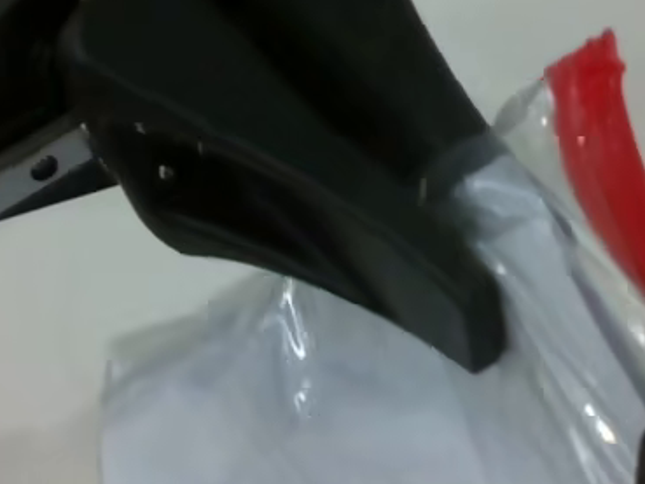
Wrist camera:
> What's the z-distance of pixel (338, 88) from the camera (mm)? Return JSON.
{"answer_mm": 148}
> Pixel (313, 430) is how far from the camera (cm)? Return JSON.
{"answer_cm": 35.4}
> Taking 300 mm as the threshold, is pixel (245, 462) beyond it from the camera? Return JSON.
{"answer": true}
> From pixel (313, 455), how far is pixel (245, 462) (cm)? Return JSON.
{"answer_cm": 3.0}
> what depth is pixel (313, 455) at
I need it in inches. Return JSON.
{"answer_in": 13.6}
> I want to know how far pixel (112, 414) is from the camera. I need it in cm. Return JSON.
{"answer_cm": 42.4}
